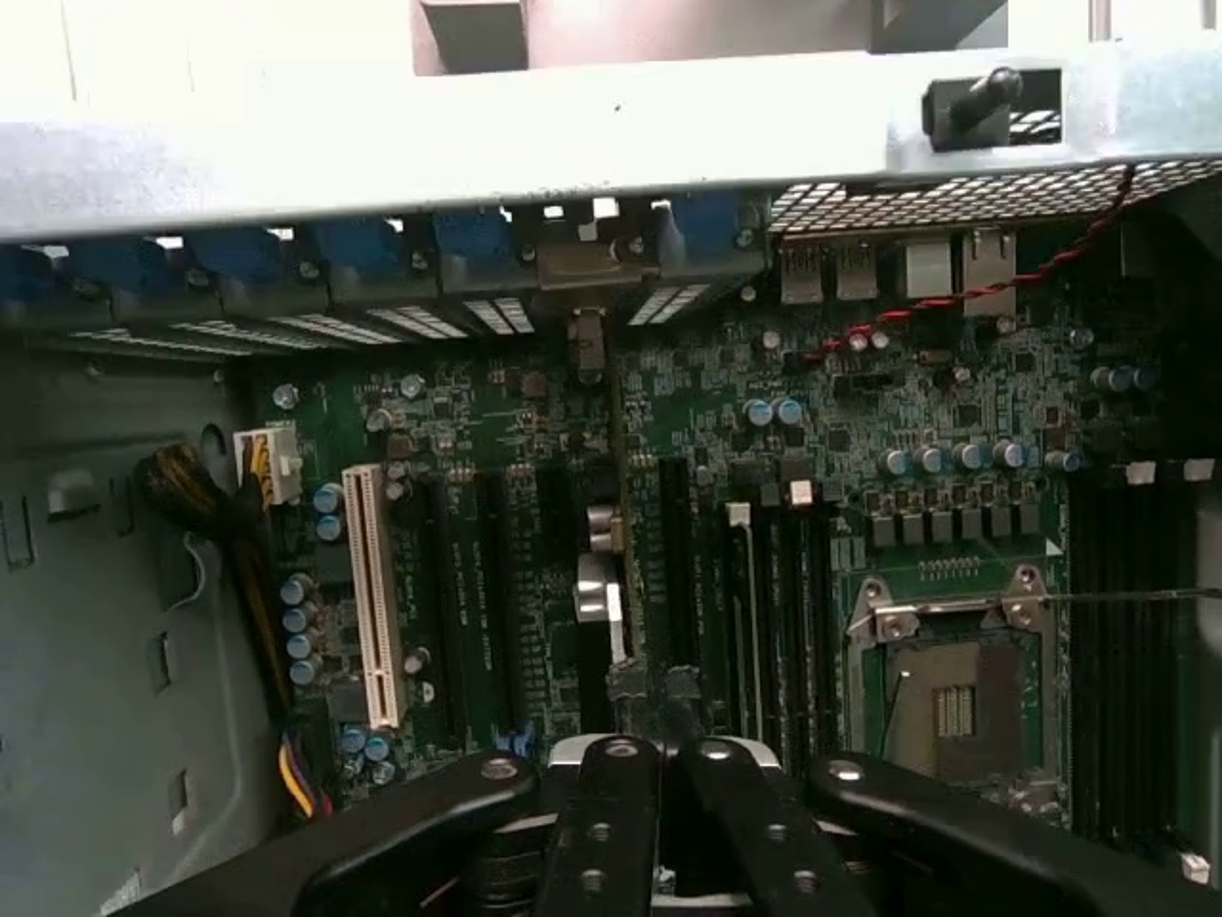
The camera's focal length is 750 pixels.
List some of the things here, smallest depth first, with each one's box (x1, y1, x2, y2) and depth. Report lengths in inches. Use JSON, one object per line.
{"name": "white PCI slot", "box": [342, 464, 405, 728], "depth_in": 9.4}
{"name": "blue silver capacitor", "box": [311, 483, 344, 514], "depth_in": 9.6}
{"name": "blue silver capacitor", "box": [315, 514, 344, 543], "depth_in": 9.6}
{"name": "blue silver capacitor", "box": [279, 573, 315, 606], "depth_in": 9.7}
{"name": "blue silver capacitor", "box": [281, 604, 313, 634], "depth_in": 9.7}
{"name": "blue silver capacitor", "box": [286, 630, 317, 659], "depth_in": 9.7}
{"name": "blue silver capacitor", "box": [288, 655, 323, 686], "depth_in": 9.8}
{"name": "blue silver capacitor", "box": [743, 399, 773, 428], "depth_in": 9.8}
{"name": "blue silver capacitor", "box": [771, 397, 804, 426], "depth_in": 9.8}
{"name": "black memory slot", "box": [659, 457, 701, 665], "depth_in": 9.9}
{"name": "blue silver capacitor", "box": [340, 726, 369, 755], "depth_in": 9.9}
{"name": "black memory slot", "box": [416, 478, 468, 741], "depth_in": 9.9}
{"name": "blue silver capacitor", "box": [363, 734, 391, 762], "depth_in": 9.9}
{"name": "green motherboard", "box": [254, 285, 1157, 823], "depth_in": 10.0}
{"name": "black memory slot", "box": [475, 472, 527, 736], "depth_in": 10.1}
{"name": "black memory slot", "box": [773, 510, 813, 778], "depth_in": 10.2}
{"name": "black memory slot", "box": [752, 508, 789, 764], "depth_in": 10.2}
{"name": "black memory slot", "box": [806, 506, 844, 755], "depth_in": 10.3}
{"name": "black memory slot", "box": [1062, 476, 1104, 841], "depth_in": 10.4}

